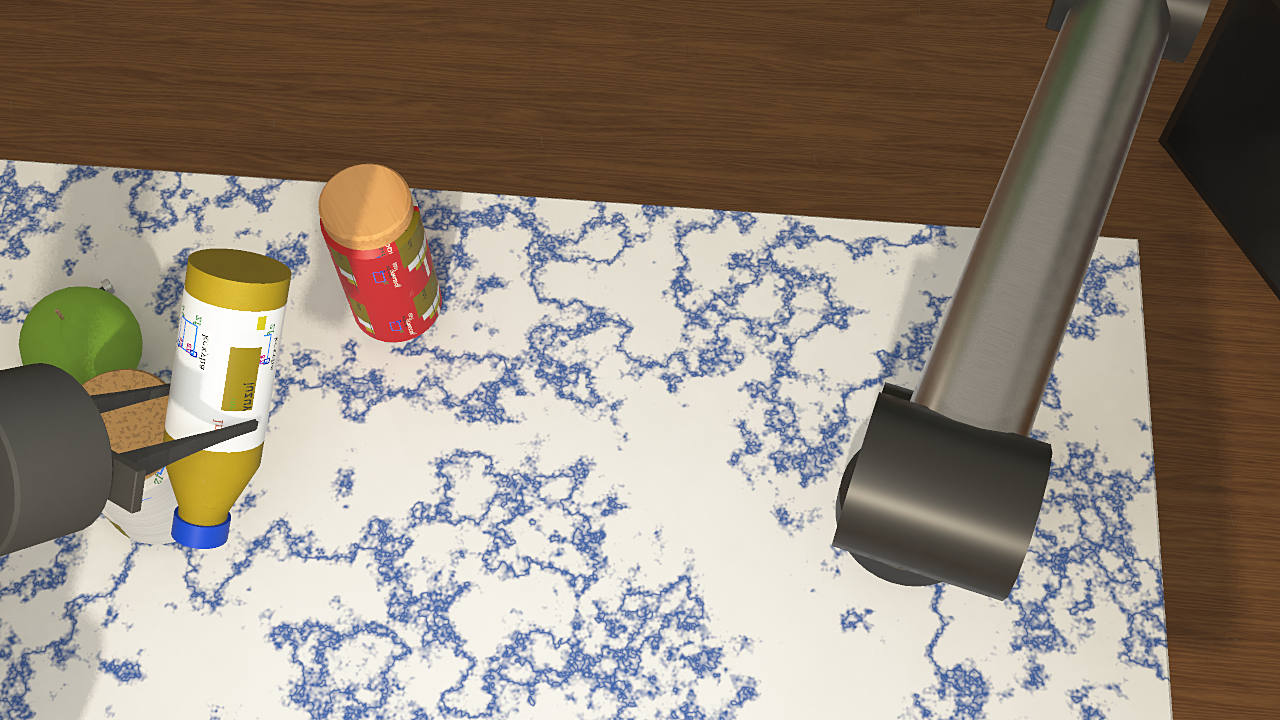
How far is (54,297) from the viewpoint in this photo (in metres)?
1.002

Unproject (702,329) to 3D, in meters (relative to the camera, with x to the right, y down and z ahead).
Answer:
(0.045, -0.022, 1.062)

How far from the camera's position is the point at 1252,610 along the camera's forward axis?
161.3 centimetres

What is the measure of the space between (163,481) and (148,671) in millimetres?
131

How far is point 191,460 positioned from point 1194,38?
1.987ft

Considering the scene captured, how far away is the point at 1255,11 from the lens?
1688mm

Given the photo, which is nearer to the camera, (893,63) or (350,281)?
(350,281)

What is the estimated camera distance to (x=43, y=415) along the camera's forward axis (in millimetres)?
651

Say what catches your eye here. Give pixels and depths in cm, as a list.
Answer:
- bottle [222,383]: 75.2 cm

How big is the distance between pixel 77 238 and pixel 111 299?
120 mm

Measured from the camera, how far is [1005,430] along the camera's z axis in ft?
2.255

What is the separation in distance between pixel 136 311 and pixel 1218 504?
1.194 meters

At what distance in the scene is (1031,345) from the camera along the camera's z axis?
712mm

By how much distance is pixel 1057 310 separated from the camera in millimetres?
730

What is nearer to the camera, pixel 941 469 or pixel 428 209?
pixel 941 469

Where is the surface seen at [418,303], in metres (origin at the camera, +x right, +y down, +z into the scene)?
(-0.153, -0.039, 1.023)

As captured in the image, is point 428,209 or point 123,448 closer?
point 123,448

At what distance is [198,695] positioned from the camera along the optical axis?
94.5 centimetres
